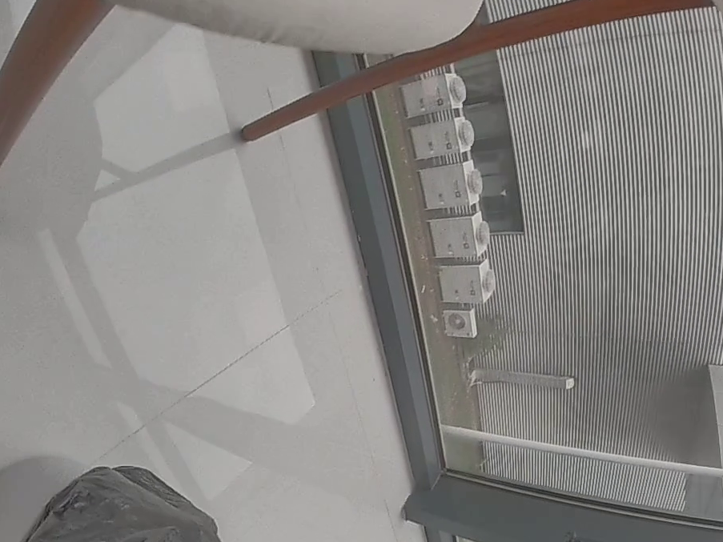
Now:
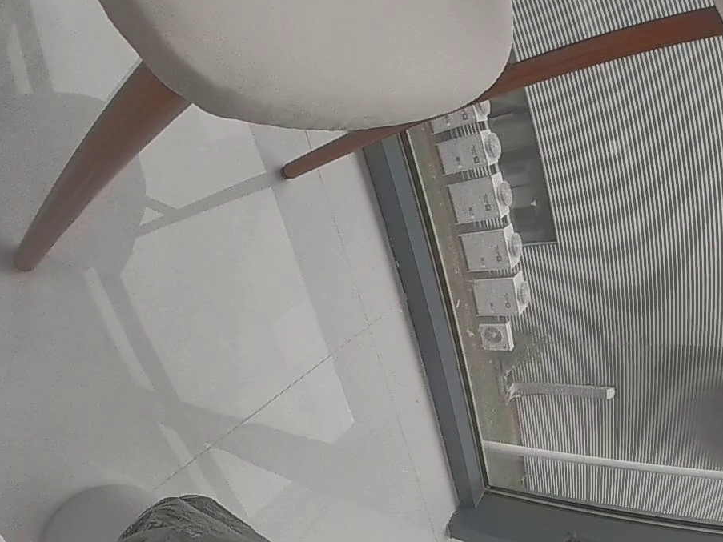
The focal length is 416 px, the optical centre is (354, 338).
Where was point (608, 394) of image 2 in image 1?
[567, 384]
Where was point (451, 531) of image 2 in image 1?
[407, 513]
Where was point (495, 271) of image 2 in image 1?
[461, 258]
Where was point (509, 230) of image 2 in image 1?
[477, 218]
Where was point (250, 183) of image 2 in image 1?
[209, 145]
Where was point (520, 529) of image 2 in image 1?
[478, 513]
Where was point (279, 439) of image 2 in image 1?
[229, 414]
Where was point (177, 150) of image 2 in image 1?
[138, 111]
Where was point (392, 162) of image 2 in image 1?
[358, 132]
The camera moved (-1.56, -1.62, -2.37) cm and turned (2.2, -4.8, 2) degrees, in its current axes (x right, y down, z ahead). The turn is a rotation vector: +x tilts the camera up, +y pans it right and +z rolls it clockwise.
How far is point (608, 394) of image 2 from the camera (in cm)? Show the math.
In image 1: (567, 384)
Lens distortion: too large to triangulate
Depth ≈ 81.3 cm
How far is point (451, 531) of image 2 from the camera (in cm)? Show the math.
In image 1: (407, 513)
Lens distortion: too large to triangulate
Depth ≈ 109.1 cm
